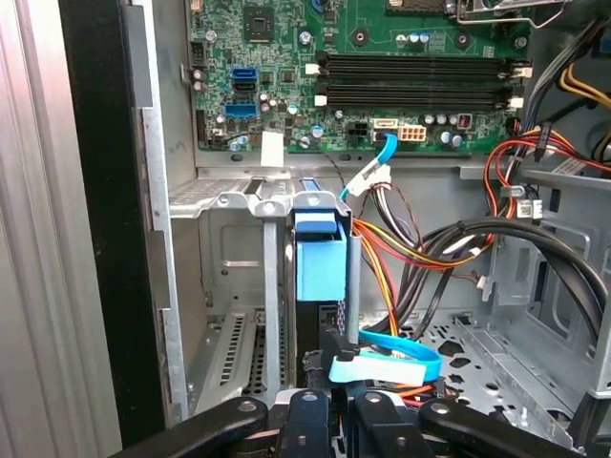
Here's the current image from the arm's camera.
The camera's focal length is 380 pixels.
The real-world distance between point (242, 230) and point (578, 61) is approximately 303 millimeters.
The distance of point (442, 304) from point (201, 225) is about 229 millimeters.
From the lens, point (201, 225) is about 318 millimeters away.
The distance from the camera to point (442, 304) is 350 millimeters.
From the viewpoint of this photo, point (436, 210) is 327 millimeters away.
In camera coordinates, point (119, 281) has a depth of 143 millimeters.
